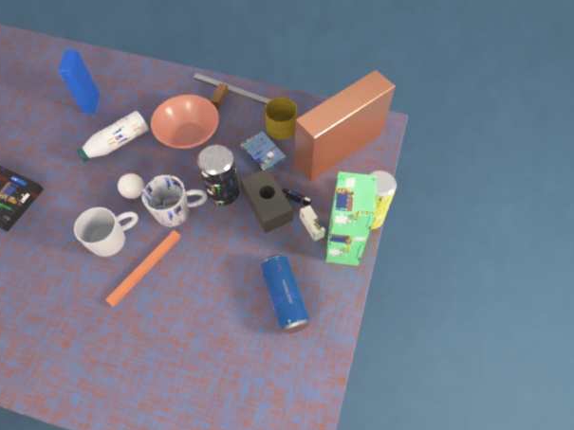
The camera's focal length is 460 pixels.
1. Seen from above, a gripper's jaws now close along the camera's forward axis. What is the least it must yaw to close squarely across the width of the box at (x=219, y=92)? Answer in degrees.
71
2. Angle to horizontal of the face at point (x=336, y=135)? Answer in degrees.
90
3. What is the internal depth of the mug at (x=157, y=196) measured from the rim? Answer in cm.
7
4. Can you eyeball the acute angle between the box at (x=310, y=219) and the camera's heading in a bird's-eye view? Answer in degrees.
27
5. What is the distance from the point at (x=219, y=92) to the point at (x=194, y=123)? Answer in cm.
9
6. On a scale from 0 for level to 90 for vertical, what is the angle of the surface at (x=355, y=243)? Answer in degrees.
90
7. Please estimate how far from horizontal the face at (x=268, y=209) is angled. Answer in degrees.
0
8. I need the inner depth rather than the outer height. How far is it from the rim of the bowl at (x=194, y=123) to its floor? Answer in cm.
5
